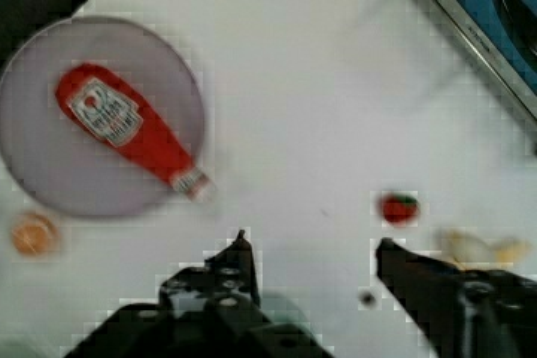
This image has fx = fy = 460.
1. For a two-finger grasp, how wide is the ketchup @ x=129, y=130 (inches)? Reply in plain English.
The ketchup @ x=129, y=130 is approximately 2.5 inches in width.
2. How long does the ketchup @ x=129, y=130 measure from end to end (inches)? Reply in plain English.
The estimate for the length of the ketchup @ x=129, y=130 is 8.7 inches.
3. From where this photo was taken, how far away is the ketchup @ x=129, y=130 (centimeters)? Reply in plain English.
Looking through the camera, the ketchup @ x=129, y=130 is about 54.2 centimeters away.
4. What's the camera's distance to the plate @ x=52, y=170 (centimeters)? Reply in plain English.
In this image, the depth of the plate @ x=52, y=170 is roughly 56.7 centimeters.
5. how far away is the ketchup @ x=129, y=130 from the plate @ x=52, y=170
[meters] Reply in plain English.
The estimated distance from the ketchup @ x=129, y=130 to the plate @ x=52, y=170 is 0.112 meters.
